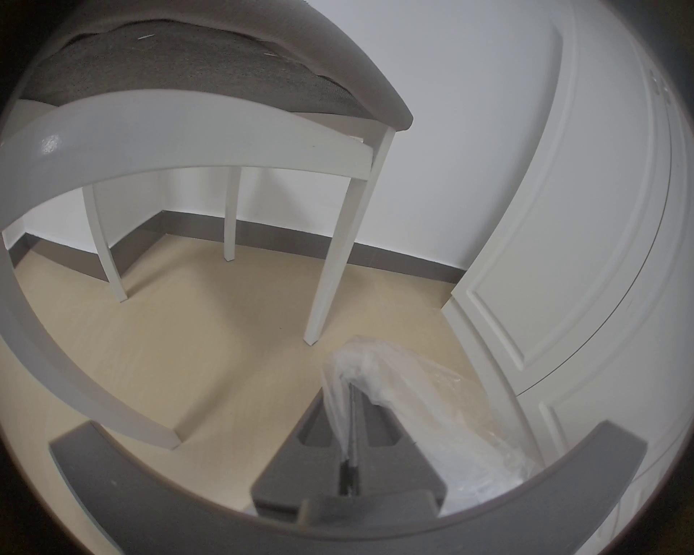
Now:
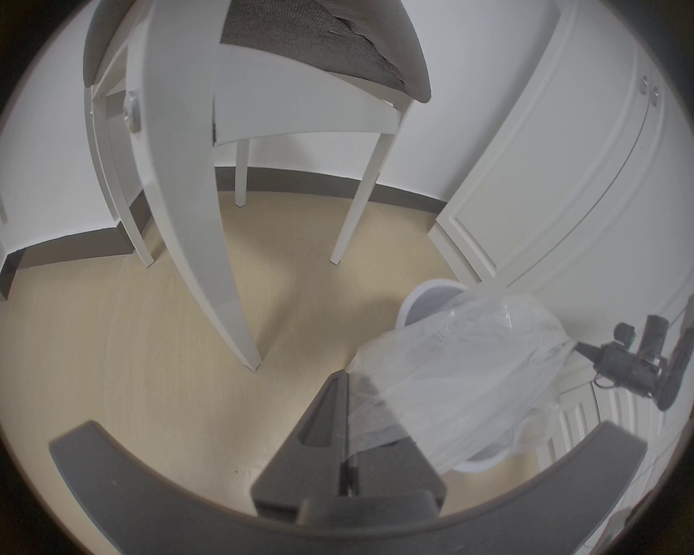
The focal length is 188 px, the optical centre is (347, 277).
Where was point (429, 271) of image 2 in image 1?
[436, 359]
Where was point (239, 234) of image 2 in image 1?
[212, 291]
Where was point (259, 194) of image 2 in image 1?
[251, 250]
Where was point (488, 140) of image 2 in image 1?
[510, 198]
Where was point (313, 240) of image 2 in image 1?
[291, 311]
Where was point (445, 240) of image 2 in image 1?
[462, 319]
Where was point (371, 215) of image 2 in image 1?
[373, 284]
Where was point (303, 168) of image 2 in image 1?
[300, 227]
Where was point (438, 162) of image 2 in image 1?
[455, 225]
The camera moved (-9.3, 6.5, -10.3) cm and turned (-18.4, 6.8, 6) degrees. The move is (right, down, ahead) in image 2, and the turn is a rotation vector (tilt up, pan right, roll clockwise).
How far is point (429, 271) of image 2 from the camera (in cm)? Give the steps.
Same point in image 1: (436, 359)
Lens distortion: too large to triangulate
Depth ≈ 65.6 cm
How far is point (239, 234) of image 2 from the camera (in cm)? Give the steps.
Same point in image 1: (212, 291)
Lens distortion: too large to triangulate
Depth ≈ 47.0 cm
